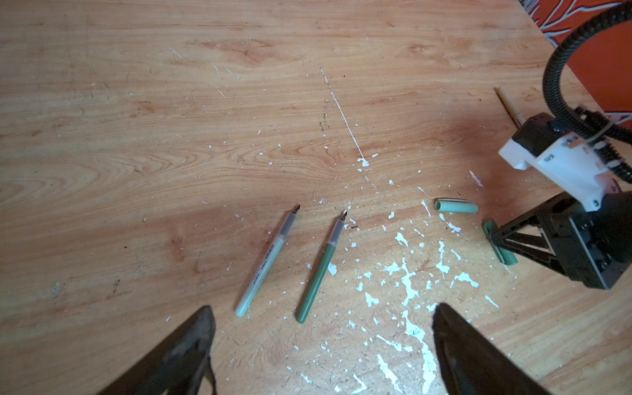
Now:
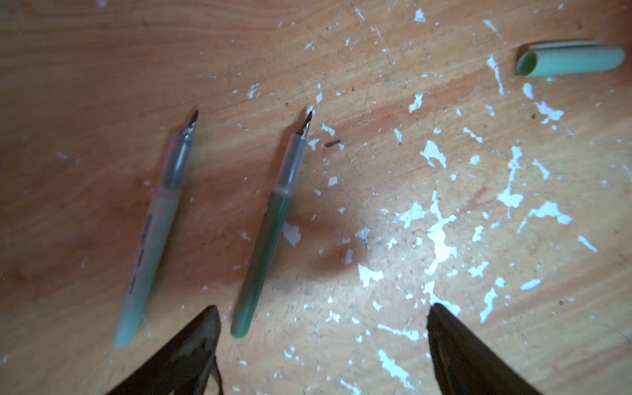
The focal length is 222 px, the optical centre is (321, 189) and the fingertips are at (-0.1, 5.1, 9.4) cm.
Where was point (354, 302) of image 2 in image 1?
[363, 316]
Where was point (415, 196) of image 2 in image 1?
[394, 259]
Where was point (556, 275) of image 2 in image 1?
[478, 319]
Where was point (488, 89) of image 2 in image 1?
[423, 213]
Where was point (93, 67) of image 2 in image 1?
[260, 184]
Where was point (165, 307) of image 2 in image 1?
[261, 300]
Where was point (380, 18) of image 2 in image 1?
[375, 181]
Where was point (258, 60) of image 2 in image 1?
[325, 190]
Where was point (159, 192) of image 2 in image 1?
[279, 236]
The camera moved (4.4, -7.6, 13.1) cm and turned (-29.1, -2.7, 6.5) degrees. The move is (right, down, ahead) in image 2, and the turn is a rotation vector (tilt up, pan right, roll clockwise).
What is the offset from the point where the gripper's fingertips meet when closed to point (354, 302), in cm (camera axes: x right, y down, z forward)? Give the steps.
Match in image 1: (363, 316)
Lens distortion: small
Without the rotation = (363, 316) rotated by (29.1, 2.7, -6.5) degrees = (374, 187)
Shift in y = 187 - 302 = -115 px
Pixels from centre = 187 - 189 = -2 px
Depth = (focal length * move down - pixels from centre * move ahead) / shift = (222 * (-7.6) - (-2) * 13.1) / (-115) = (-1687.2 - (-26.2)) / (-115) = -1661 / (-115) = 14.4 cm
Right of the camera ~ 2.2 cm
Down from the camera ~ 6.9 cm
From the fingertips = (right, down, depth) - fingertips = (2.2, 6.9, 14.4) - (-0.1, 5.1, 9.4) = (2.3, 1.8, 5.0) cm
Is that point where the fingertips would close? no
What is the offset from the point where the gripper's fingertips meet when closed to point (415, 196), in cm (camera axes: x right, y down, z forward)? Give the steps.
Match in image 1: (394, 259)
Lens distortion: small, but non-square pixels can throw off triangulation
Depth by eye ~ 13.5 cm
Right of the camera = (x - centre x) * depth / focal length = (415 - 321) * 13.5 / 222 = 5.7 cm
Down from the camera = (y - centre y) * depth / focal length = (196 - 189) * 13.5 / 222 = 0.4 cm
From the fingertips = (right, down, depth) - fingertips = (5.7, 0.4, 13.5) - (-0.1, 5.1, 9.4) = (5.8, -4.7, 4.1) cm
Is that point where the fingertips would close? no
